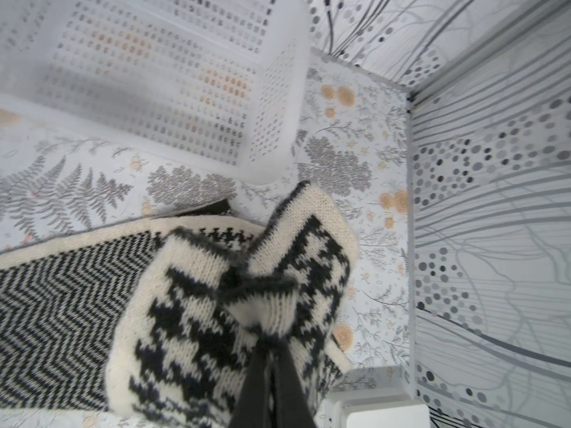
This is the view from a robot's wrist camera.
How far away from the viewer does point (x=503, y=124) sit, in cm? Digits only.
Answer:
42.9
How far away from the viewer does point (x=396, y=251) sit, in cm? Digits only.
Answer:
46.1
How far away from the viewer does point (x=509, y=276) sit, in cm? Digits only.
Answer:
39.2
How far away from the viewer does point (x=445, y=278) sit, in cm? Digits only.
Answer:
47.8
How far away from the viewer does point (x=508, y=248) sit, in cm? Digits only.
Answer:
39.8
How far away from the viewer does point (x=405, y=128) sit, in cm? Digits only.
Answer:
52.2
